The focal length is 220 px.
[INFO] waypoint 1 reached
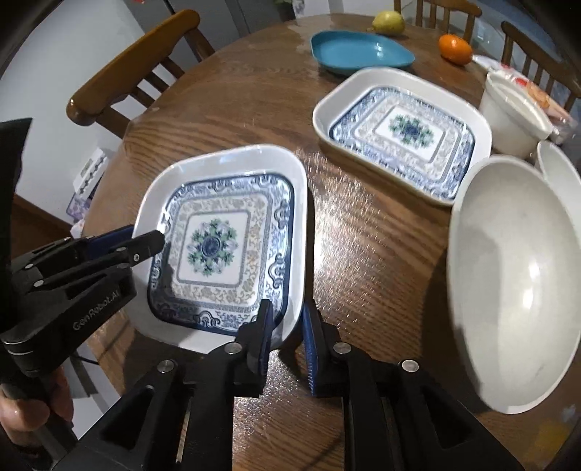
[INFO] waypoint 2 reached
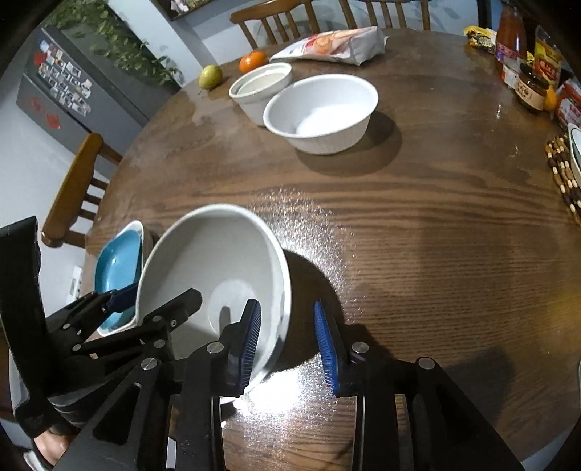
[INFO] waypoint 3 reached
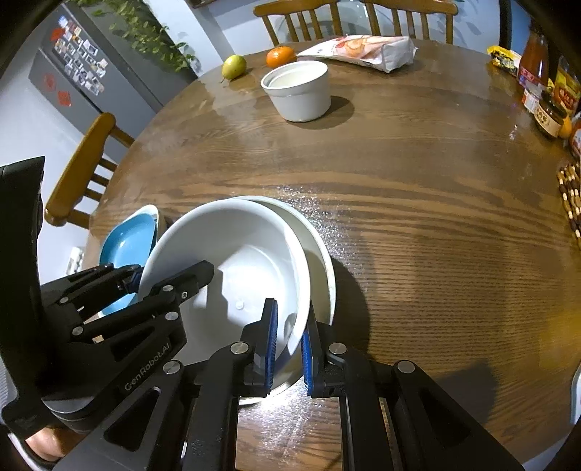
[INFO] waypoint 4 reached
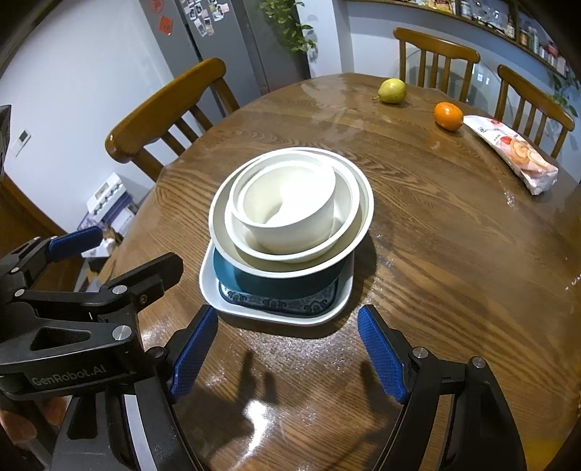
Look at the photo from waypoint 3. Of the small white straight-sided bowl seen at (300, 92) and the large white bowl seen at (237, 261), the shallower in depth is the large white bowl.
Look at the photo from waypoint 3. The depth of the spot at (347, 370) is 6.7 centimetres.
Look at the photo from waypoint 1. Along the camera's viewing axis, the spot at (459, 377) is 9.7 centimetres out.
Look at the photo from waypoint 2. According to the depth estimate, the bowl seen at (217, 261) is 18.7 centimetres from the camera.
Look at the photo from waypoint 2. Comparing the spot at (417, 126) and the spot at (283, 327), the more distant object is the spot at (417, 126).
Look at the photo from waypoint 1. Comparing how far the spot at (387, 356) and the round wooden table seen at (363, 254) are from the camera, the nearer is the spot at (387, 356).
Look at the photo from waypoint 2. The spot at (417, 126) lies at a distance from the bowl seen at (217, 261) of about 25.1 centimetres.
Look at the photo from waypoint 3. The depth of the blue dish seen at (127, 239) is 25.9 centimetres.
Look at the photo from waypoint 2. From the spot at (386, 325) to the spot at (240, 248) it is 12.6 centimetres.
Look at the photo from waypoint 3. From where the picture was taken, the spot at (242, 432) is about 14.4 centimetres away.
